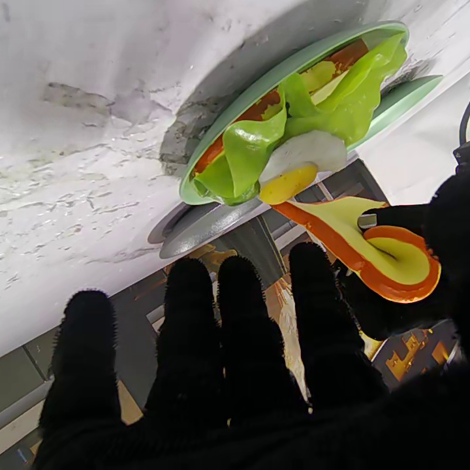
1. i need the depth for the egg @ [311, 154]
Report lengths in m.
0.22 m
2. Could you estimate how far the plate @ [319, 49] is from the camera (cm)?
17 cm
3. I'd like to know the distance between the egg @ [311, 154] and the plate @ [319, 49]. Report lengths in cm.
7 cm
